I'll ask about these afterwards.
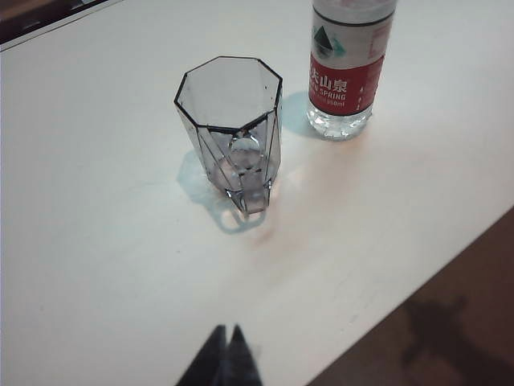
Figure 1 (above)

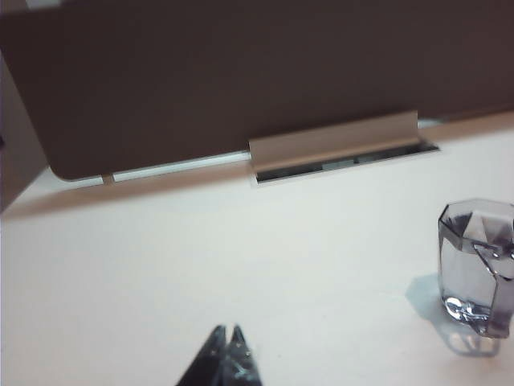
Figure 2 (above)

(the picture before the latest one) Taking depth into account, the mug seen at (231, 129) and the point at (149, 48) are 29.3 cm apart.
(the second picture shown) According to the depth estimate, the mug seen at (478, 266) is 30.6 cm from the camera.
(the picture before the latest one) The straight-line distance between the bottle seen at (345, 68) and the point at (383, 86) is 13.1 cm.
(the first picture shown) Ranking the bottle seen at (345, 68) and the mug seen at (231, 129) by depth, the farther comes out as the bottle.
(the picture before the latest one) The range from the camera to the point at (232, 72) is 29.0 cm.
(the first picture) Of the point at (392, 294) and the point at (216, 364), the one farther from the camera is the point at (392, 294).
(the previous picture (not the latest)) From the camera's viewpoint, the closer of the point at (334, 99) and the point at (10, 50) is the point at (334, 99).
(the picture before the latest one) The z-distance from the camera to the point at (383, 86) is 40.4 cm.
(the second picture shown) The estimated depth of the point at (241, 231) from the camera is 55.2 cm.
